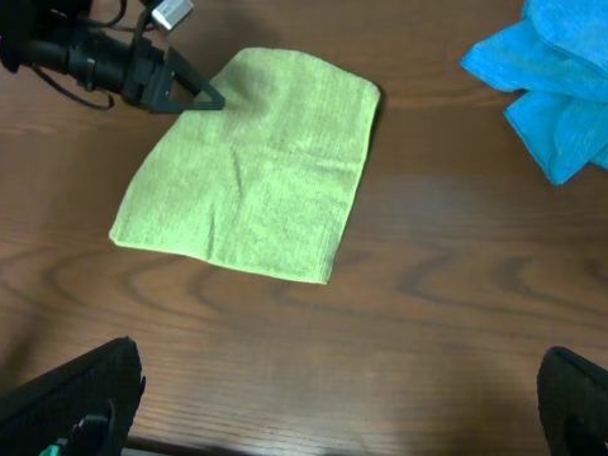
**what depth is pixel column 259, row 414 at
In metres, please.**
Roughly 0.401 metres from the viewpoint.

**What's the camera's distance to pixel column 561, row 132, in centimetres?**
Approximately 38.9 centimetres.

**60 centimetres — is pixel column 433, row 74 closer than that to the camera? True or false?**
true

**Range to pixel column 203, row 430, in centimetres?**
The depth is 41.3 centimetres.

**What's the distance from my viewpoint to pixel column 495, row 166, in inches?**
About 16.5 inches.

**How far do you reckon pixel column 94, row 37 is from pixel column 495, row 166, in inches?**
I get 16.8 inches.

